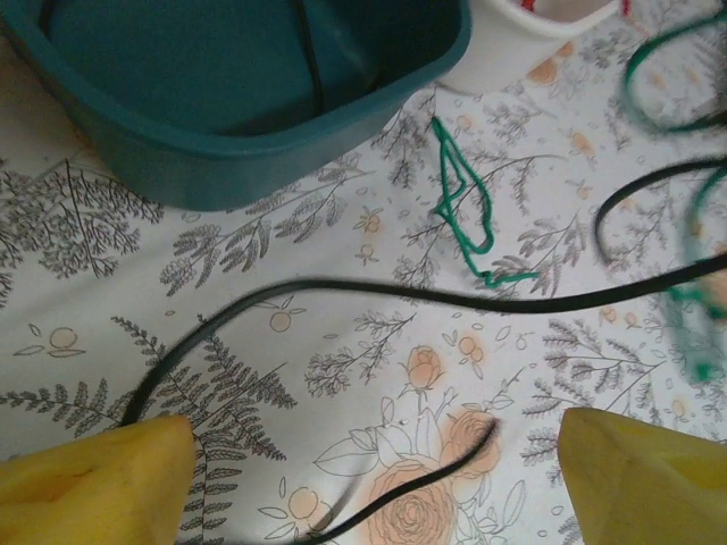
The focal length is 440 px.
Can you see whether pixel column 685, row 396 or pixel column 23, row 486 is farther from the camera?

pixel column 685, row 396

For the log: distance between pixel column 11, row 132 and pixel column 685, row 396?

347 millimetres

Let me know how far beyond pixel column 409, row 458 pixel column 587, row 105 sits along the viewing direction.

133 millimetres

How far apart, point to point, are the white tray at column 517, row 50 and pixel column 409, row 458?

199 millimetres

how far pixel column 587, row 105 from pixel column 365, row 262

224 millimetres

The white tray at column 517, row 50: more than 500 millimetres from the lens or not? Write 1 for yes and 0 for no.

0

In the actual world, pixel column 202, row 351 is how far from pixel column 23, row 486?

92 millimetres

